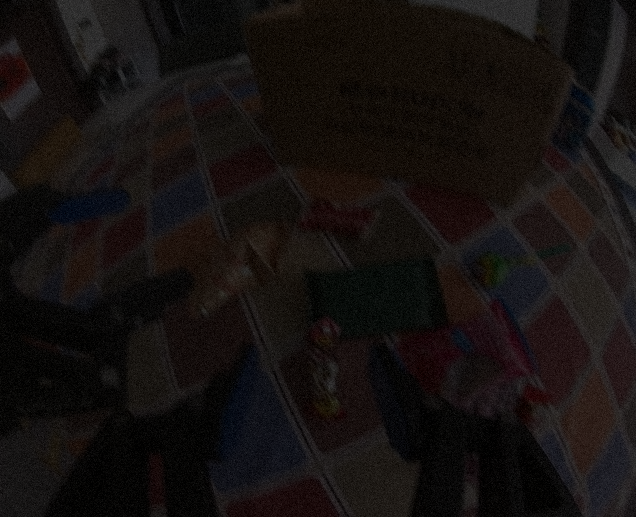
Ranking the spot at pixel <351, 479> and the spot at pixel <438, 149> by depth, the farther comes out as the spot at pixel <438, 149>.
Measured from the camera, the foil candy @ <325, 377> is 0.136 m away.
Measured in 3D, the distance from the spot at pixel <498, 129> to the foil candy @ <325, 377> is 0.201 m.
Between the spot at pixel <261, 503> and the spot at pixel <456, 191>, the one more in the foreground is the spot at pixel <261, 503>.
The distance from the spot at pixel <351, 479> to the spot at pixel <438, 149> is 0.234 m.
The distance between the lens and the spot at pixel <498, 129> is 0.146 m.
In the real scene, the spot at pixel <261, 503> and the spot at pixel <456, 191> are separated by 0.280 m, point to point.
